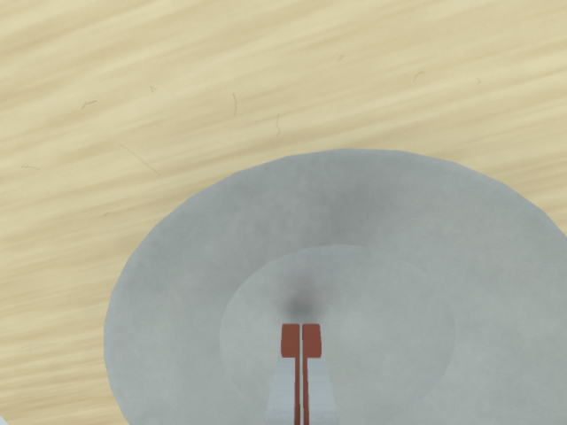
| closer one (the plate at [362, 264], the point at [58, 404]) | the plate at [362, 264] |
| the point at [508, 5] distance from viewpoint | 8.2 cm |
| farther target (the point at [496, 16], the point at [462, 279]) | the point at [462, 279] |
